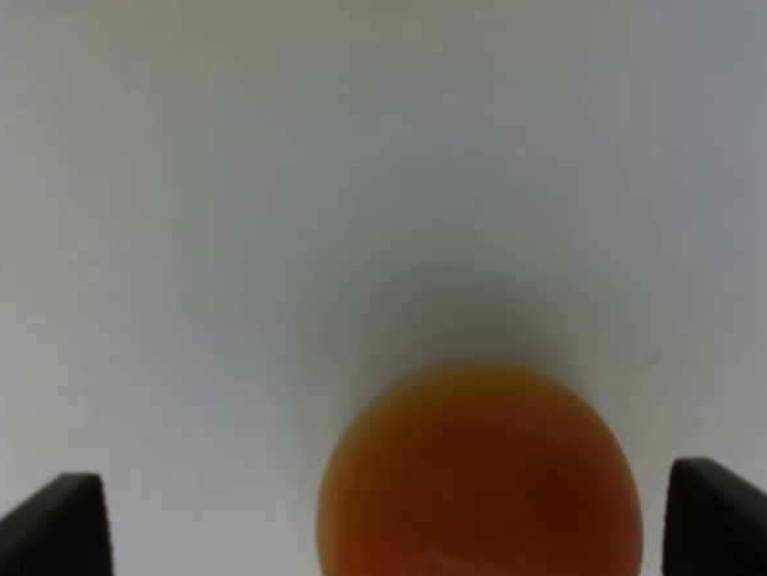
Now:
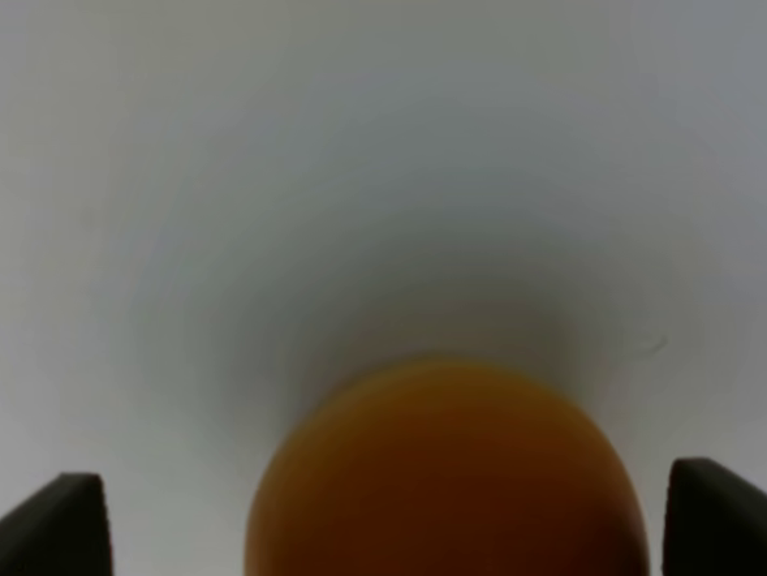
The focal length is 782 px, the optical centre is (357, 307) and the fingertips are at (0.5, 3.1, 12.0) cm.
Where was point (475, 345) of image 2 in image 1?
[495, 355]
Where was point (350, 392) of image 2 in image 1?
[397, 389]
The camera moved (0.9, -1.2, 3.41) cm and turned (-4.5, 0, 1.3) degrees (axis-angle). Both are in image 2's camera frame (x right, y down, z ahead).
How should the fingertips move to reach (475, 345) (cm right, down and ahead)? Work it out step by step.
Match in image 1: (495, 355)
Lens distortion: small
Corrected for the turn = (495, 355) rotated by (4.5, 0, -1.3) degrees = (495, 290)
Shift in y = 290 - 345 = -55 px
Pixels from centre = 290 - 307 = -17 px
Depth = (focal length * move down - pixels from centre * move ahead) / shift = (782 * (-1.2) - (-17) * 3.41) / (-55) = (-938.4 - (-57.97)) / (-55) = -880.43 / (-55) = 16.0 cm
Right of the camera = (x - centre x) * depth / focal length = (475 - 357) * 16.0 / 782 = 2.4 cm
Down from the camera = (y - centre y) * depth / focal length = (345 - 307) * 16.0 / 782 = 0.8 cm
Offset = (right, down, depth) - fingertips = (2.4, 0.8, 16.0) - (0.5, 3.1, 12.0) = (1.9, -2.3, 4.0) cm
Would closing now pinch that exact spot? no
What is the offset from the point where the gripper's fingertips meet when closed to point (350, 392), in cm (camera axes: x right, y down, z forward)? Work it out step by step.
Match in image 1: (397, 389)
Lens distortion: small
Corrected for the turn = (397, 389) rotated by (4.5, 0, -1.3) degrees = (398, 326)
Shift in y = 326 - 392 = -66 px
Pixels from centre = 326 - 307 = 19 px
Depth = (focal length * move down - pixels from centre * move ahead) / shift = (782 * (-1.2) - 19 * 3.41) / (-66) = (-938.4 - 64.79) / (-66) = -1003.19 / (-66) = 15.2 cm
Right of the camera = (x - centre x) * depth / focal length = (350 - 357) * 15.2 / 782 = -0.1 cm
Down from the camera = (y - centre y) * depth / focal length = (392 - 307) * 15.2 / 782 = 1.7 cm
Offset = (right, down, depth) - fingertips = (-0.1, 1.7, 15.2) - (0.5, 3.1, 12.0) = (-0.6, -1.4, 3.2) cm
Would closing now pinch that exact spot? no
